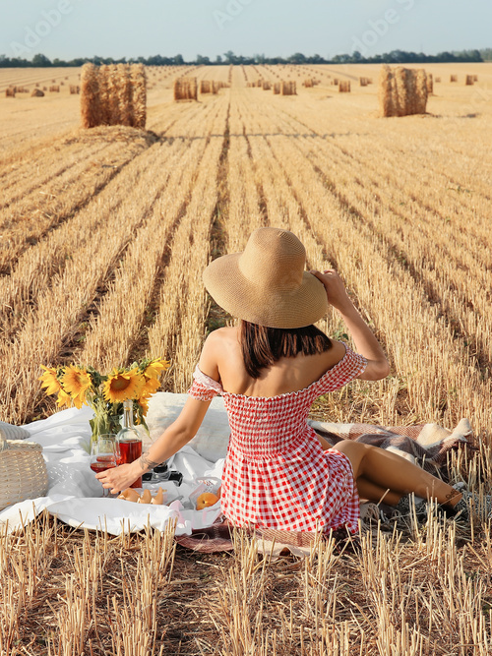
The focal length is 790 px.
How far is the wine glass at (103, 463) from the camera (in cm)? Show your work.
Endpoints: (103, 433), (103, 496)
Real span ≈ 32.5 cm
Span in the image = 496 - 433 = 63 px
Distance = focal length × real span / span in the image = 790 × 32.5 / 63 = 407.5 cm
